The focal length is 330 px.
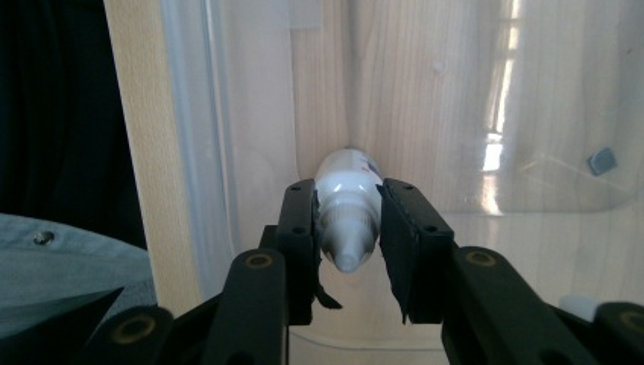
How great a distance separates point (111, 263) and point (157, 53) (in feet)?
0.683

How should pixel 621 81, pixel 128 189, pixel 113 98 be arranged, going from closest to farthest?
pixel 621 81
pixel 113 98
pixel 128 189

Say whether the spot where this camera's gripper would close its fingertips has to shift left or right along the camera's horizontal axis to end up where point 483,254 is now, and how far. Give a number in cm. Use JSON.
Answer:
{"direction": "right", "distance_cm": 2.6}

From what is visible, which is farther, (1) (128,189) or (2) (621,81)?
(1) (128,189)

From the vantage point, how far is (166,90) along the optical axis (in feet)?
0.536

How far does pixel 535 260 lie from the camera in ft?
0.569

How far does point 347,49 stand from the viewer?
0.152 meters

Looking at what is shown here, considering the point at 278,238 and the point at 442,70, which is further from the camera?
the point at 442,70

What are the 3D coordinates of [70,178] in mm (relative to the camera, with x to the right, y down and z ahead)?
(-165, -2, 215)

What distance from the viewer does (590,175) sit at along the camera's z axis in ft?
0.525

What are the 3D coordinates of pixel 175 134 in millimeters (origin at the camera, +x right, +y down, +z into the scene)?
(-75, -25, 169)

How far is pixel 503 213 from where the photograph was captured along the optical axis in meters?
0.168

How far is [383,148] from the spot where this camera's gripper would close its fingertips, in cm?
6.0

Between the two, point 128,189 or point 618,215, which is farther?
point 128,189

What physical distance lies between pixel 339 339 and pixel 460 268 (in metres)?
0.152

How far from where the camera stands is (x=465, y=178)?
0.539ft

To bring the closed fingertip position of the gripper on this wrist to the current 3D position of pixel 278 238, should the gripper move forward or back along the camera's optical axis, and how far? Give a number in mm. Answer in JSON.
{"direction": "back", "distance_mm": 37}

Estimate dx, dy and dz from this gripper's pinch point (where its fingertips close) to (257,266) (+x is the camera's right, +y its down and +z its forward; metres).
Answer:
(-0.022, 0.011, -0.045)

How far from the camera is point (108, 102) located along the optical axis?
208 millimetres

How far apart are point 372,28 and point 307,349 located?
0.180 metres

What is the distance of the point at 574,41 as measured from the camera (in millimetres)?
145

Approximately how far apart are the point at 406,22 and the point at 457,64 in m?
0.031

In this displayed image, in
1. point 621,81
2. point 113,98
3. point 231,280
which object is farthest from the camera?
point 113,98

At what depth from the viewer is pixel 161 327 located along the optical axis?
0.054 metres

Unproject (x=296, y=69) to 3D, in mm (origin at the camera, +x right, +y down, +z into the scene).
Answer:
(-12, -54, 156)

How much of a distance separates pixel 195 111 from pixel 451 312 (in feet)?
0.479

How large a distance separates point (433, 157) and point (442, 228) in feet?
0.315
